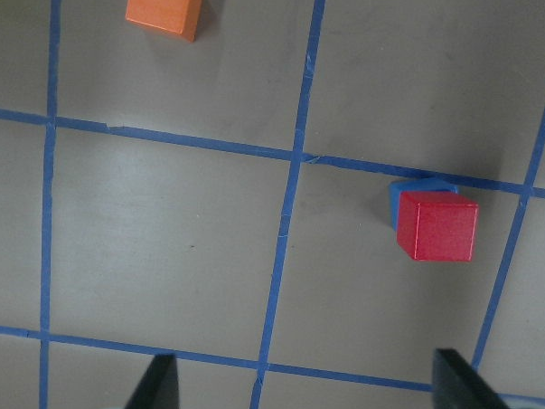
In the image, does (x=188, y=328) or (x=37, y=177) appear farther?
(x=188, y=328)

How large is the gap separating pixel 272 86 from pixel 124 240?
0.220 metres

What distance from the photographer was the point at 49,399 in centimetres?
48.3

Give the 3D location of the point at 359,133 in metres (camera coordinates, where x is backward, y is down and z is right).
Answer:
(-0.417, -0.070, 0.086)

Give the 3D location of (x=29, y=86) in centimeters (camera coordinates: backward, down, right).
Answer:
(-40.7, -11.4, -23.6)

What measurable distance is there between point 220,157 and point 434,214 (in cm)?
20.9

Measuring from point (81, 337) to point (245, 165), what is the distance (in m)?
0.267

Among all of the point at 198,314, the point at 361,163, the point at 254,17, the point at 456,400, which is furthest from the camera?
the point at 198,314

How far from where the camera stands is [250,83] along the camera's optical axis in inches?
16.00

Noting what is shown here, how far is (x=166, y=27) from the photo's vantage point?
1.148 ft

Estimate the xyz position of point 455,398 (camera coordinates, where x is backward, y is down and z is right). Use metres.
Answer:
(-0.126, 0.059, 0.055)

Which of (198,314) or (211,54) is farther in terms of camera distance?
(198,314)

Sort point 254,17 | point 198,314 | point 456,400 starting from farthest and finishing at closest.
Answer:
point 198,314 > point 254,17 > point 456,400

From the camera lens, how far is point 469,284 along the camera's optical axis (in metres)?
0.451

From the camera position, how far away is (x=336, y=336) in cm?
46.5

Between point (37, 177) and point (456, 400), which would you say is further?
point (37, 177)

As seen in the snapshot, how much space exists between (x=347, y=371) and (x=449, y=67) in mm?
338

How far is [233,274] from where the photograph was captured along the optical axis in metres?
0.449

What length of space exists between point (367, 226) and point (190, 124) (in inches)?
8.18

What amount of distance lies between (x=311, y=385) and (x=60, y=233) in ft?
1.059

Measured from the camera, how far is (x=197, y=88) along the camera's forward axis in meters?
0.407

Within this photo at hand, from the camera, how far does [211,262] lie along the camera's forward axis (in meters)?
0.446

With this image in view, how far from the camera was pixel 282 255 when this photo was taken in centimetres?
44.5
